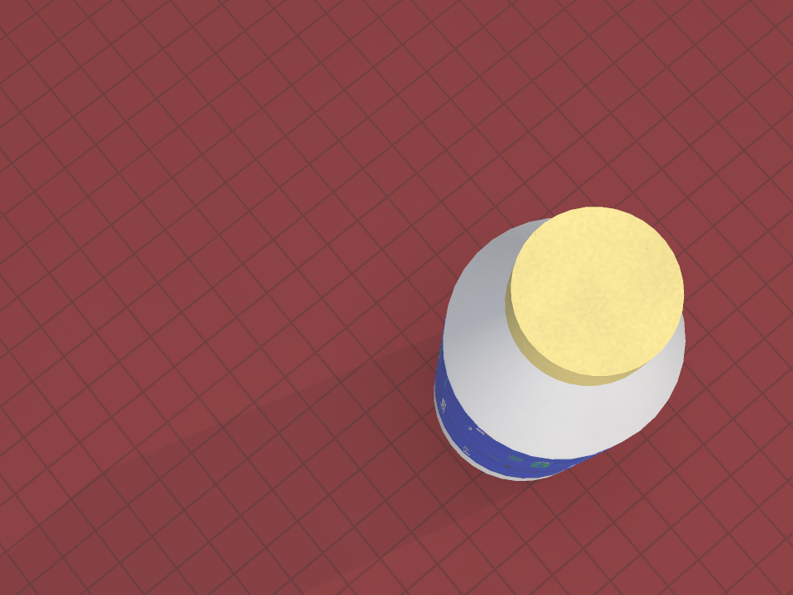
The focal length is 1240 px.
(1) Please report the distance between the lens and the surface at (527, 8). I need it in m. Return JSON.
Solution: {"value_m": 0.379}
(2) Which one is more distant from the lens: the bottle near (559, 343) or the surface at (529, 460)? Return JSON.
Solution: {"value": "surface at (529, 460)"}
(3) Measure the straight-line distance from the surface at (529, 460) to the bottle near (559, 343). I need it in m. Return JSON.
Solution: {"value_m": 0.071}
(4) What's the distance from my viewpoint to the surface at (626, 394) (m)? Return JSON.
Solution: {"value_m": 0.237}
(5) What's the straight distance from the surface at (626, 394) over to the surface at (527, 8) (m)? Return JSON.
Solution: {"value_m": 0.178}
